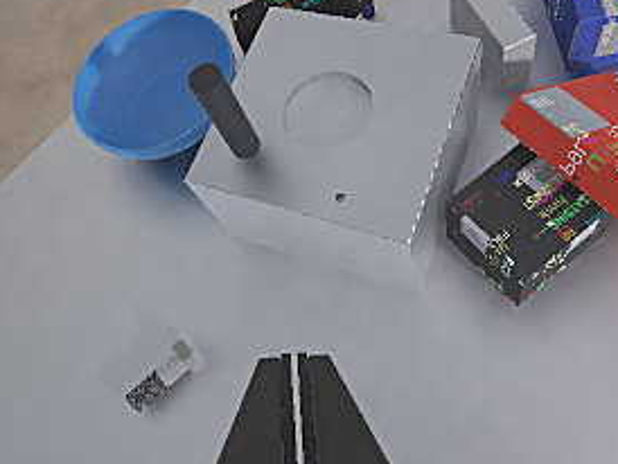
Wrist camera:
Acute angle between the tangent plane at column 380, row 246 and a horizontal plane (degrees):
89
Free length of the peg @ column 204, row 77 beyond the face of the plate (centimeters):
5.4
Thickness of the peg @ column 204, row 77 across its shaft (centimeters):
1.4
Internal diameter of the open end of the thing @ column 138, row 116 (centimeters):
10.0
